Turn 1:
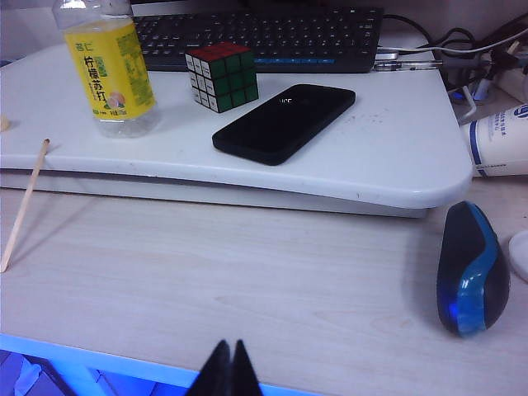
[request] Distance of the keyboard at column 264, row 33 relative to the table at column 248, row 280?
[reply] roughly 407 millimetres
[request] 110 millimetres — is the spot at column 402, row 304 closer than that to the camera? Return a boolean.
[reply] False
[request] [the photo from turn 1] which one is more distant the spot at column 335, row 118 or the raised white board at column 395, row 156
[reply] That's the spot at column 335, row 118.
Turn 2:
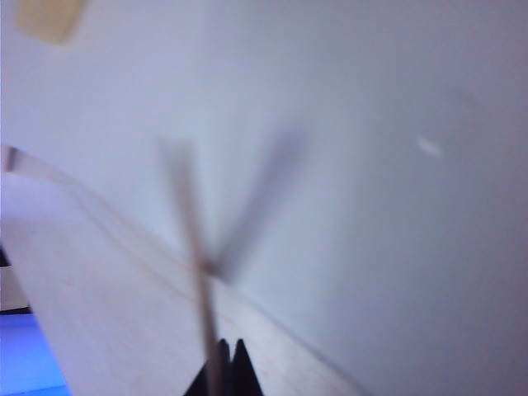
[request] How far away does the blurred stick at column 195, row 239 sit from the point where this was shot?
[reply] Estimated at 168 millimetres.
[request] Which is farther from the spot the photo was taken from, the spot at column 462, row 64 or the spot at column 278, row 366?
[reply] The spot at column 278, row 366 is the more distant one.
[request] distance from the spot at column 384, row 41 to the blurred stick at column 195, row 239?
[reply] Around 109 millimetres.
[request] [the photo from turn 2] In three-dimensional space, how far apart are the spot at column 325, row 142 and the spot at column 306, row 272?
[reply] approx 44 millimetres
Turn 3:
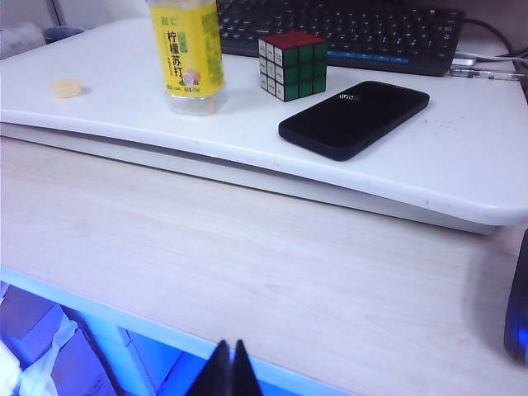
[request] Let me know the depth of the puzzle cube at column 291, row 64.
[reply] It's 406 millimetres away.
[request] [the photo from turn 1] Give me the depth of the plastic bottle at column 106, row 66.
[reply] Depth: 355 millimetres.
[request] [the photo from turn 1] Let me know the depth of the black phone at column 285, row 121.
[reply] It's 374 millimetres away.
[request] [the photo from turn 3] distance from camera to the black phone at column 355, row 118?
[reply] 363 millimetres from the camera.
